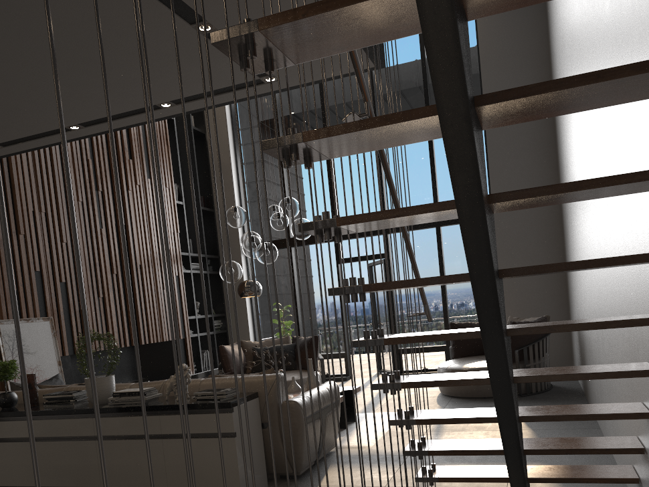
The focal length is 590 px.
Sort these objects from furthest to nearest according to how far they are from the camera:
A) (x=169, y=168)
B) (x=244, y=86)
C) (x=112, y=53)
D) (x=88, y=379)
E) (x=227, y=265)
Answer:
(x=169, y=168)
(x=227, y=265)
(x=88, y=379)
(x=244, y=86)
(x=112, y=53)

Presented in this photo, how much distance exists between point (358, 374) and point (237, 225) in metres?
4.97

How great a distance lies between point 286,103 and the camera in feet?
34.7

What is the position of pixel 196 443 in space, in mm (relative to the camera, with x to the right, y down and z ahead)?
(-872, 1344, 3823)

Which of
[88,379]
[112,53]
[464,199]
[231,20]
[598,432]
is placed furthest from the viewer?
[598,432]

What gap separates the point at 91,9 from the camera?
2.76 meters

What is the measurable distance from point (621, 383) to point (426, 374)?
1394mm

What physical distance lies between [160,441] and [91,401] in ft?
2.39

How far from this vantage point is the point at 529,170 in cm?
887

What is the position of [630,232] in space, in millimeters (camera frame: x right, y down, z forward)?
(1429, -49, 2763)

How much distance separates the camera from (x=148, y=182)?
28.3ft

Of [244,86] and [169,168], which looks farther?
[169,168]

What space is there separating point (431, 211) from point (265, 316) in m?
8.80

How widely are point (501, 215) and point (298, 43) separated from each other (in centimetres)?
778

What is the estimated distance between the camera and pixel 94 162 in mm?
7632

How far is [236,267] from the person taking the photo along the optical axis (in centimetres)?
606

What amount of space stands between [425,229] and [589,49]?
569cm

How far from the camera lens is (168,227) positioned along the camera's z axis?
8890 mm

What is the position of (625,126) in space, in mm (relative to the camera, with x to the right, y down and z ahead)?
(1358, -517, 2746)

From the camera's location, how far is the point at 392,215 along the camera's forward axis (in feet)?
6.30

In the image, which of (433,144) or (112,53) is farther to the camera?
(433,144)

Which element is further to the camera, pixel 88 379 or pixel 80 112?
pixel 88 379

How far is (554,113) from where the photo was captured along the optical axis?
174 cm
